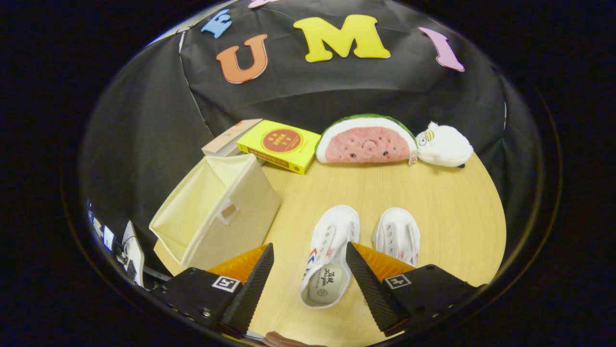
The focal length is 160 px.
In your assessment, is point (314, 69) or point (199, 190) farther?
point (314, 69)

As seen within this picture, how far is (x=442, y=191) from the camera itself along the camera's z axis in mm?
303

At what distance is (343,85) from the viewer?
532 mm

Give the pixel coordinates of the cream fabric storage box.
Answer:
[217,212]

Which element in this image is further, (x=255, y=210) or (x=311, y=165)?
(x=311, y=165)

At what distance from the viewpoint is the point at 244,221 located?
0.246 m

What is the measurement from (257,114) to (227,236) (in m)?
0.729

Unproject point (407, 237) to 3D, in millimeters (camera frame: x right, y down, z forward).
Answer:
(150, 109, 192)

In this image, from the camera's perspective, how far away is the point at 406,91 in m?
0.465

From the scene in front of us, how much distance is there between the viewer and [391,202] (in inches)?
12.88

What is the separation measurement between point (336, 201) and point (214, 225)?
0.271 metres

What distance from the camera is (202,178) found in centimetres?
34.1

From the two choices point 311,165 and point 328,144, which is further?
point 311,165

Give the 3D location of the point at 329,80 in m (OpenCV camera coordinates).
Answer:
(0.071, -0.465, 0.531)

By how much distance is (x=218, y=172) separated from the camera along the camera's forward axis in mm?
356

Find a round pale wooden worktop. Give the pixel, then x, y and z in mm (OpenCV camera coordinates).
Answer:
[432,202], at (297, 73, 290)

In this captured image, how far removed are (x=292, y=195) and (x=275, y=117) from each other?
526 millimetres

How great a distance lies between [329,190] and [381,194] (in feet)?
0.438

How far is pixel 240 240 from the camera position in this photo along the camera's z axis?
0.761ft
